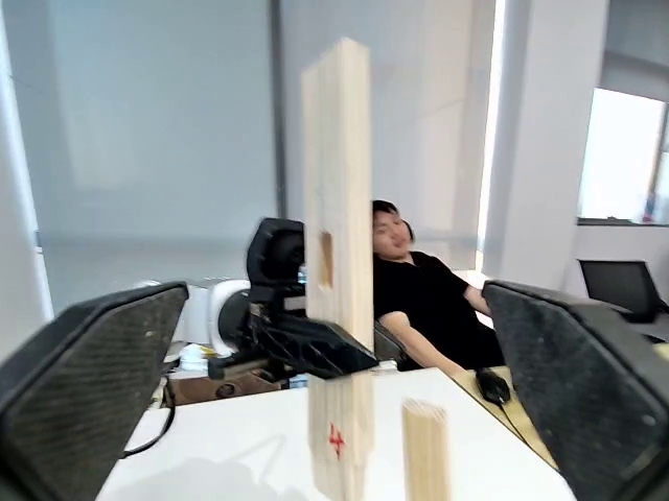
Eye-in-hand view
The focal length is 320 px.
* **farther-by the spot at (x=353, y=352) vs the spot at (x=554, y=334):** 114 mm.
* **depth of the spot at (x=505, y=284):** 84 mm.
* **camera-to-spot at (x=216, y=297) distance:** 278 mm.
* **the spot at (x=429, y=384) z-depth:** 677 mm.
